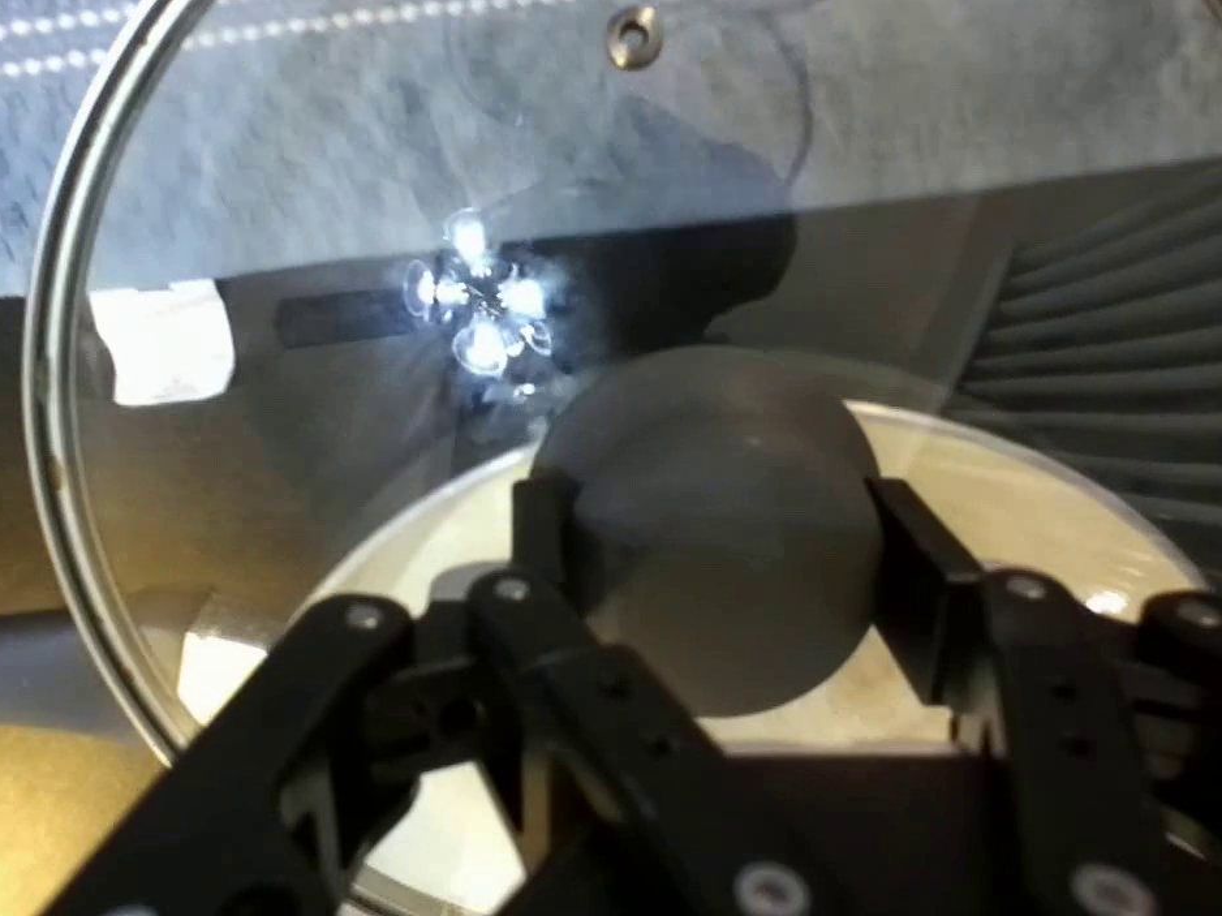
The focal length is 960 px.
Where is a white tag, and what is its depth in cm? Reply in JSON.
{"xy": [166, 334], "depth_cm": 26.8}
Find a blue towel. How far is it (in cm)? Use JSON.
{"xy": [374, 103], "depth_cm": 24.0}
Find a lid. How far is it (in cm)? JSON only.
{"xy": [433, 194], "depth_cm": 25.0}
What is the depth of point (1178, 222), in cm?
24.7
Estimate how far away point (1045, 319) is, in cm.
26.0
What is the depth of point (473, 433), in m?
0.28
